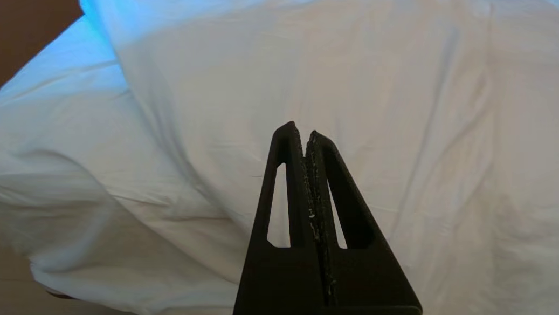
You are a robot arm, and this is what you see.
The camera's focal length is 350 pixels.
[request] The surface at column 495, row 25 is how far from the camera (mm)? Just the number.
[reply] 599
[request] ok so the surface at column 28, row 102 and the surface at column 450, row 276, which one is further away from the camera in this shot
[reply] surface at column 28, row 102
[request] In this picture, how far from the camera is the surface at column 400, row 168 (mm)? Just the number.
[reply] 374
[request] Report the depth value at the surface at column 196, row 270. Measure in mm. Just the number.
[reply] 535
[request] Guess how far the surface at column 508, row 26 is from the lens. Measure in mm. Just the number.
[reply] 606
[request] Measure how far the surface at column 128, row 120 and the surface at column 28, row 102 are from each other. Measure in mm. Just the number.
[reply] 180
